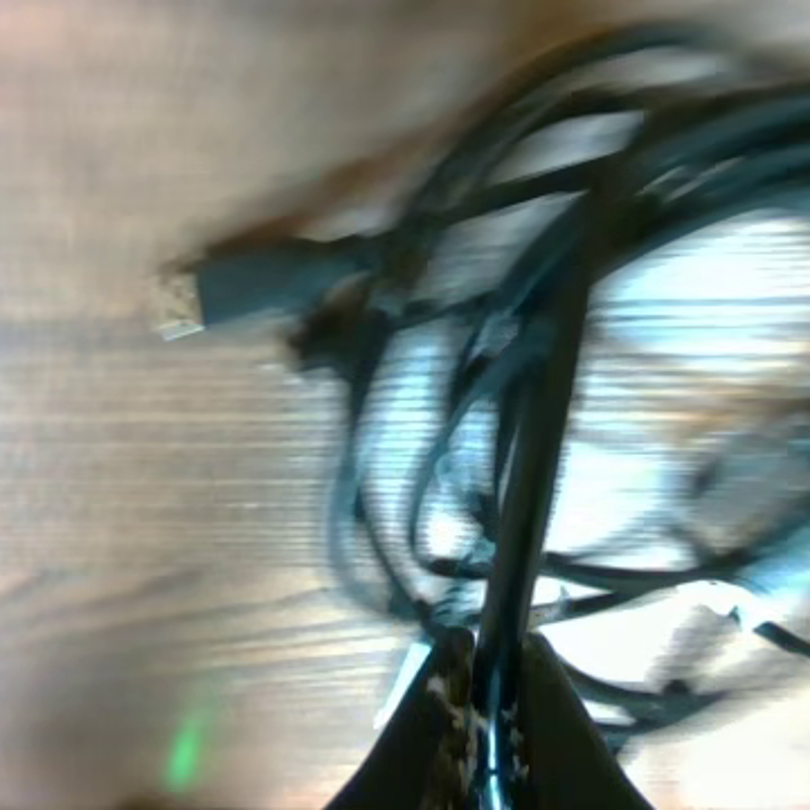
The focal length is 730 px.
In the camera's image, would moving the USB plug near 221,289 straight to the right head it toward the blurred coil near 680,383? Yes.
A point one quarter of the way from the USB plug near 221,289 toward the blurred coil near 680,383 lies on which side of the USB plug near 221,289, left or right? Right.
